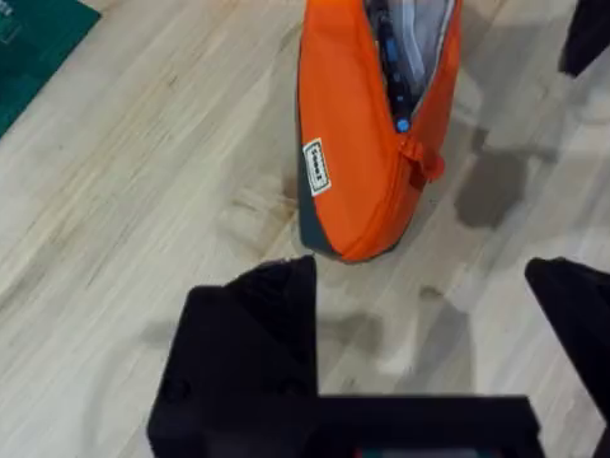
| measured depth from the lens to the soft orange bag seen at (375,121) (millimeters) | 294 |
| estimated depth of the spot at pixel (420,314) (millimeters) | 355 |
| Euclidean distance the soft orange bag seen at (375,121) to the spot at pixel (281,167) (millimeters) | 105 |
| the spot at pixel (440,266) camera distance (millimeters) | 365 |
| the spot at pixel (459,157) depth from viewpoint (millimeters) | 389 |
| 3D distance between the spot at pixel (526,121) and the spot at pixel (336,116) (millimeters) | 195 |
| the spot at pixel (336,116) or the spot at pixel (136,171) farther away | spot at pixel (136,171) |
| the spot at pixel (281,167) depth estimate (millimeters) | 376 |
